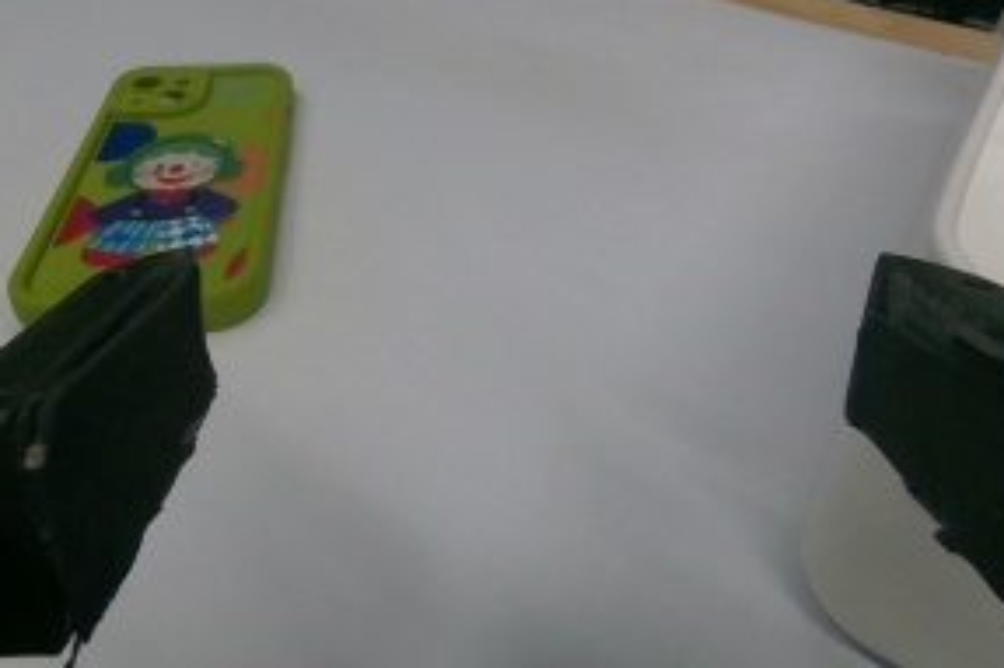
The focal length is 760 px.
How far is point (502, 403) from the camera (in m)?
0.21
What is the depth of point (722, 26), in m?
0.40
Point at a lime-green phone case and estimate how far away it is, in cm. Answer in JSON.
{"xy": [169, 187], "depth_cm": 26.6}
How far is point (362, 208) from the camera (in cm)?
27.6
